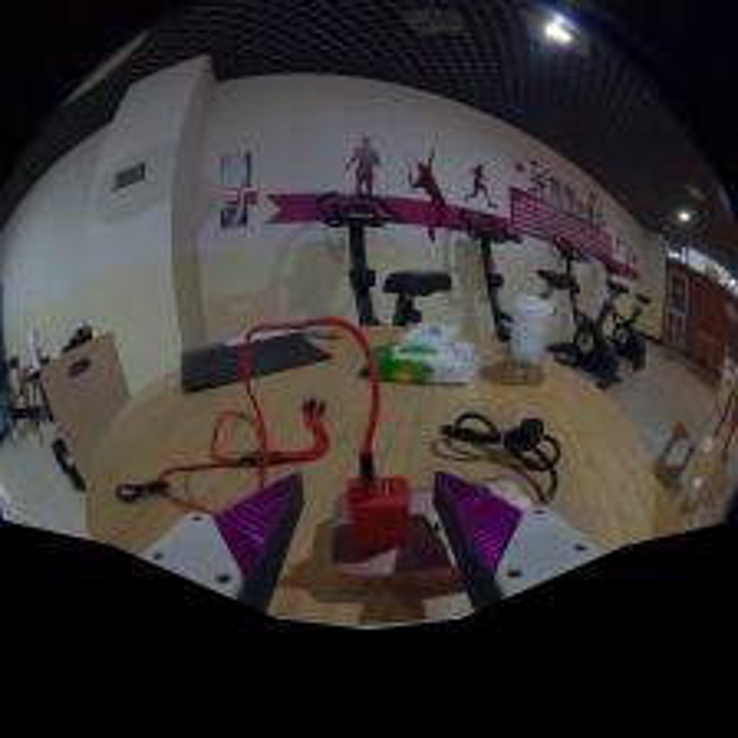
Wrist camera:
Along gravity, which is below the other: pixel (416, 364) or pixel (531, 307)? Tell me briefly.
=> Pixel (416, 364) is lower.
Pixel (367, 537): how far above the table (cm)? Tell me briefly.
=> It's 4.4 cm up.
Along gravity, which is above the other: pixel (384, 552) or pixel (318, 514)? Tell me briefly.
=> It's pixel (384, 552).
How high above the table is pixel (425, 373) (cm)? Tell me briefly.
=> It's 1.7 cm up.
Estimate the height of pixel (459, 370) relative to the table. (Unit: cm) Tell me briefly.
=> It's 2.5 cm up.
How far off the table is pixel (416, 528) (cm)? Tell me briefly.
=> Its height is 3.3 cm.
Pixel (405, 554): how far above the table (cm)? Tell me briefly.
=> It's 3.2 cm up.
